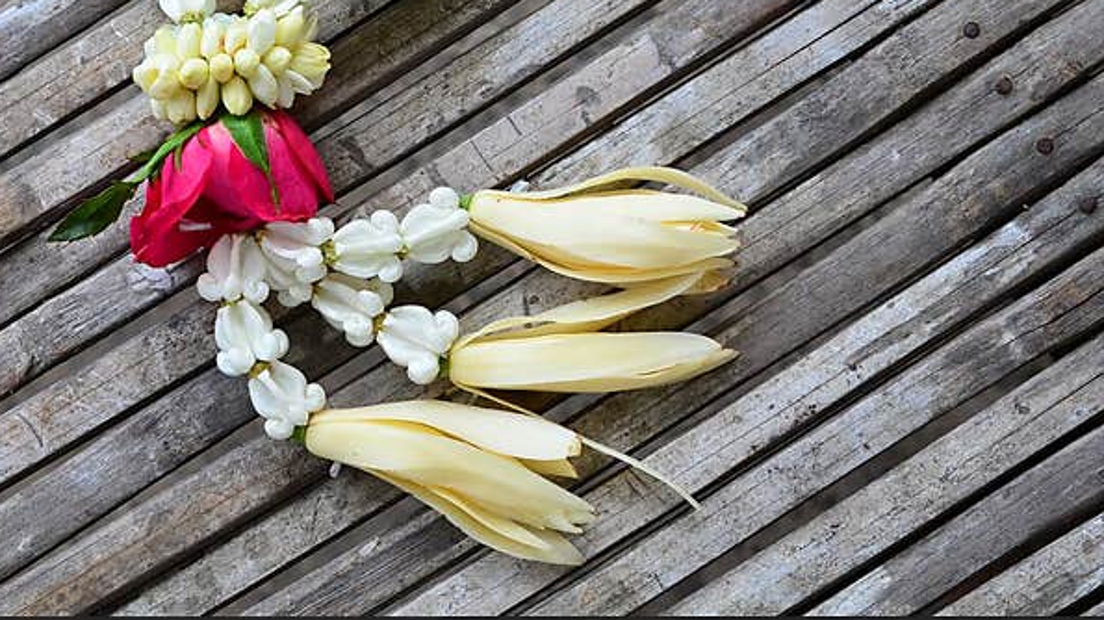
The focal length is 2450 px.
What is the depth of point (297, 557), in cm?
49.3
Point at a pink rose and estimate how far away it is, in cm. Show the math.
Location: (227, 190)
Edges: (130, 232), (316, 153)
Size in pixels = √((316 − 130)² + (232 − 153)²) = 202 px
Real size ≈ 3.8 cm
Depth = focal length × real size ÷ size in pixels = 2450 × 3.8 ÷ 202 = 46.1 cm
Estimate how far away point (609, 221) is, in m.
0.47
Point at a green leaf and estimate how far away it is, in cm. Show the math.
Location: (251, 142)
Edges: (238, 116), (275, 201)
Size in pixels = √((275 − 238)² + (201 − 116)²) = 93 px
Real size ≈ 1.8 cm
Depth = focal length × real size ÷ size in pixels = 2450 × 1.8 ÷ 93 = 47.4 cm
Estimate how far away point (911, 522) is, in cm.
49.3
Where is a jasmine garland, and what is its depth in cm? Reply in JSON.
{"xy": [282, 62], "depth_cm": 46.8}
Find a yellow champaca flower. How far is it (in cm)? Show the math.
Location: (466, 468)
Edges: (318, 413), (592, 516)
Size in pixels = √((592 − 318)² + (516 − 413)²) = 293 px
Real size ≈ 5.7 cm
Depth = focal length × real size ÷ size in pixels = 2450 × 5.7 ÷ 293 = 47.7 cm
